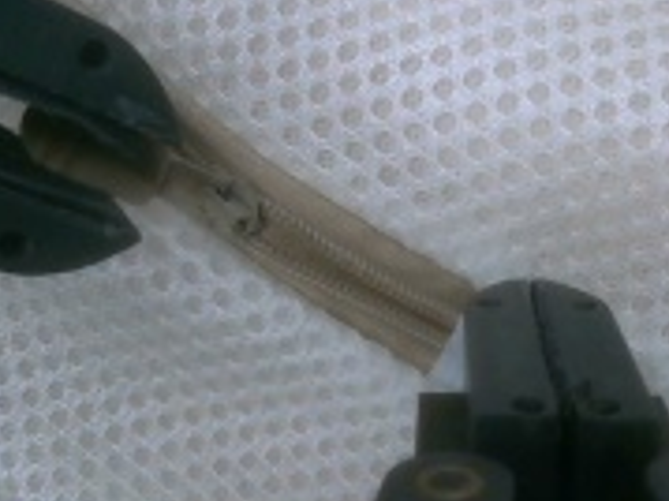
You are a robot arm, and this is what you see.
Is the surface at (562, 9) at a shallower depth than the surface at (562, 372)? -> no
